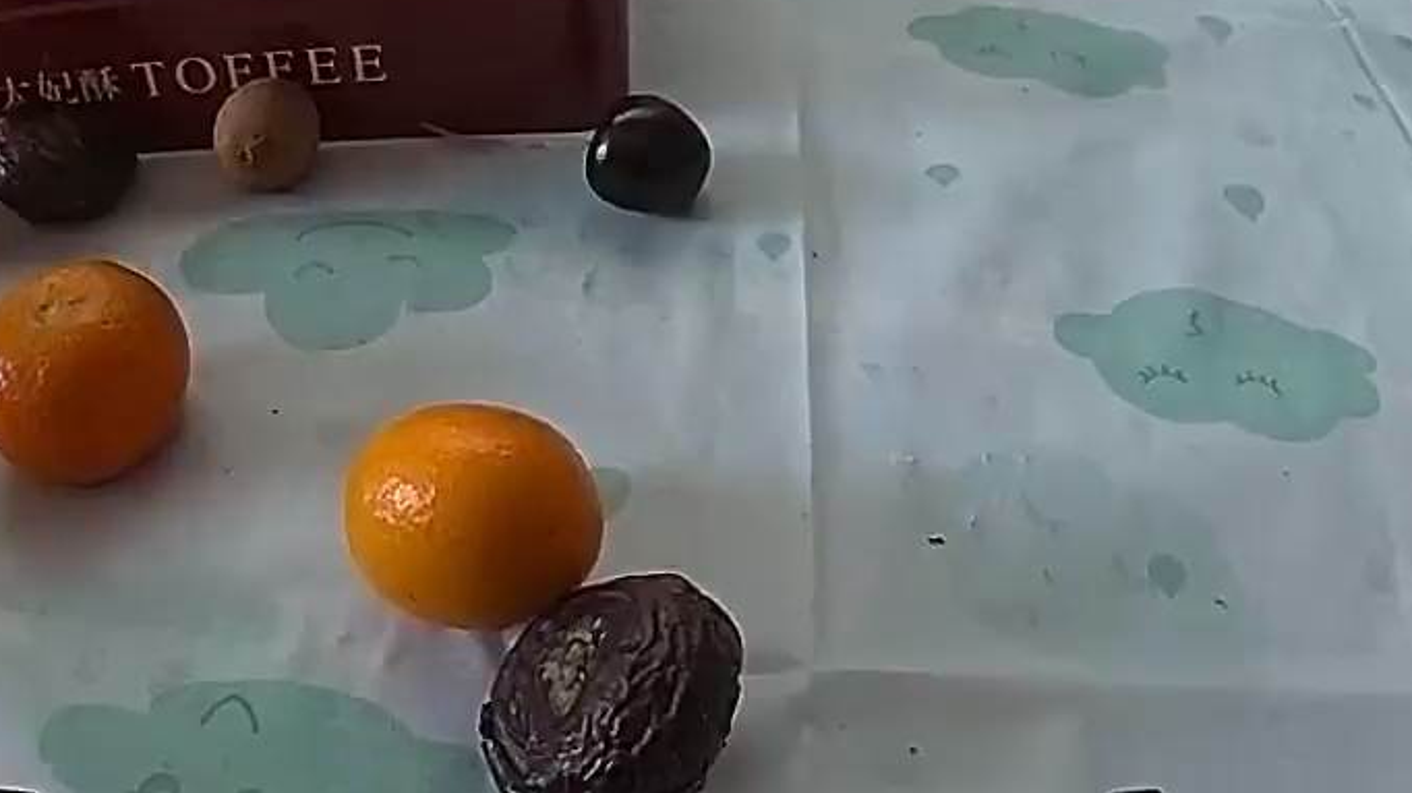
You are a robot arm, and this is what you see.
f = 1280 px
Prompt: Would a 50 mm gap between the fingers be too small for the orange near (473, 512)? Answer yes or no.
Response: no

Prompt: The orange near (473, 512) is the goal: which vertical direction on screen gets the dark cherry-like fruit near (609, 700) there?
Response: up

